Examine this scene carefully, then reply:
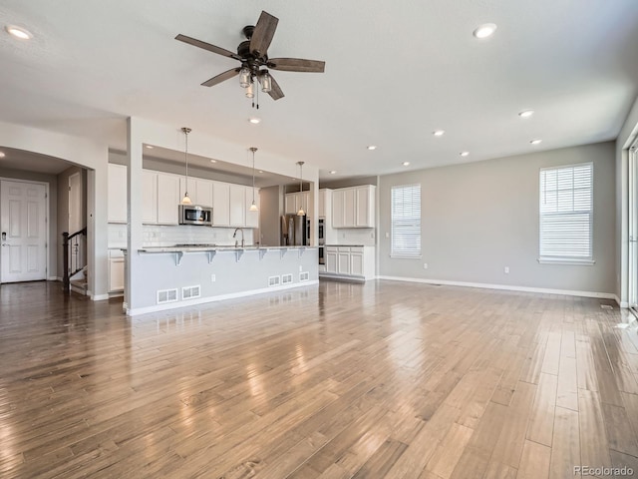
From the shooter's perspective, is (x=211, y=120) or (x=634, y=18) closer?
(x=634, y=18)

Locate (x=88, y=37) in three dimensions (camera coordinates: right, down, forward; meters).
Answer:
(-1.92, -1.68, 2.64)

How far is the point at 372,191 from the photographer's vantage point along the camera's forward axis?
8.52 metres

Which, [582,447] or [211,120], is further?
[211,120]

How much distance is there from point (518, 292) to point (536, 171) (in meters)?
2.42

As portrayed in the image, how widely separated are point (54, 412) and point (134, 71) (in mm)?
3024

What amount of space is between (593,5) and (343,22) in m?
1.78

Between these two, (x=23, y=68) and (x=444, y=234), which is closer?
(x=23, y=68)

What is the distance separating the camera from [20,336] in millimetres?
3459

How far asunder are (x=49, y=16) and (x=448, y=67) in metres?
3.37

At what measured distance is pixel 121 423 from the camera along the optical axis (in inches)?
72.9

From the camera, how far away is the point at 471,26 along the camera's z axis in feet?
8.18

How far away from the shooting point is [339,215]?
9055mm

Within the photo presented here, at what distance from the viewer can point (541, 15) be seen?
7.78 ft

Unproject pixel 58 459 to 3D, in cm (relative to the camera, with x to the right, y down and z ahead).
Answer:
(-127, 107, 155)

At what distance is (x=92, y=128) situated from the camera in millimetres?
4855

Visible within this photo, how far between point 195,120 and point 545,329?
208 inches

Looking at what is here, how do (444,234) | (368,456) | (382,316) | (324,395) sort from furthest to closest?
1. (444,234)
2. (382,316)
3. (324,395)
4. (368,456)

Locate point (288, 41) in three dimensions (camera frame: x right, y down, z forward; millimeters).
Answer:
(-257, -1671, 2684)

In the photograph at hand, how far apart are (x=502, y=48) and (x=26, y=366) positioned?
4.91 m

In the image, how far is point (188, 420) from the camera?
188cm

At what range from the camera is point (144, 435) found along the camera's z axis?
1734 millimetres

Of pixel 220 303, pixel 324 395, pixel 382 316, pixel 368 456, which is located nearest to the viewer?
pixel 368 456
